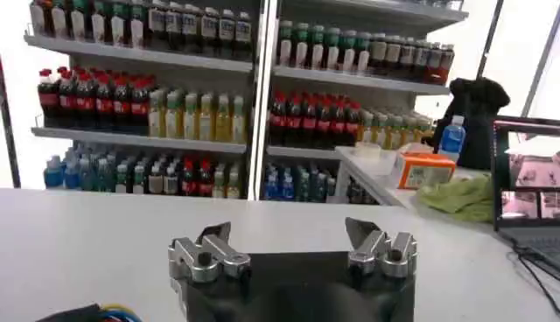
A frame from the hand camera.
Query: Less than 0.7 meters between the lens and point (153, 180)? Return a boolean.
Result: False
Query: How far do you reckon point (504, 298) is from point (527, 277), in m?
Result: It's about 0.055 meters.
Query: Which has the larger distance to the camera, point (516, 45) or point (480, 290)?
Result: Point (516, 45).
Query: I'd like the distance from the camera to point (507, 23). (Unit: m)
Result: I'd estimate 1.344 meters.
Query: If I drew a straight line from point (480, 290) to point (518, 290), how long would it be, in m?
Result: The distance is about 0.043 meters.
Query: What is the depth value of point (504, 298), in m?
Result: About 0.284 meters from the camera.
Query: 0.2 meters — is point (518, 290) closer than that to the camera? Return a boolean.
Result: False
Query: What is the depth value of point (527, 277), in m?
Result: Close to 0.313 meters.
